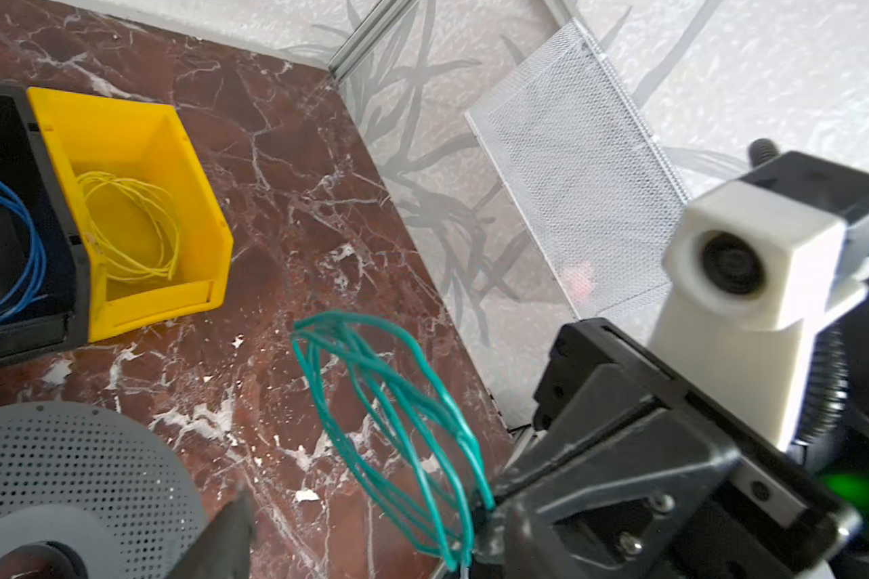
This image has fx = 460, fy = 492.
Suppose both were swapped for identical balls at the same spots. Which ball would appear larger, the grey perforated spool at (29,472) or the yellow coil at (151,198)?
The grey perforated spool
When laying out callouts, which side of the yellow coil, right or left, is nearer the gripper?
Right
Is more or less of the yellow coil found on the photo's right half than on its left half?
Less
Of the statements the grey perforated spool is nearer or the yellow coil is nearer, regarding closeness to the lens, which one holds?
The grey perforated spool is nearer
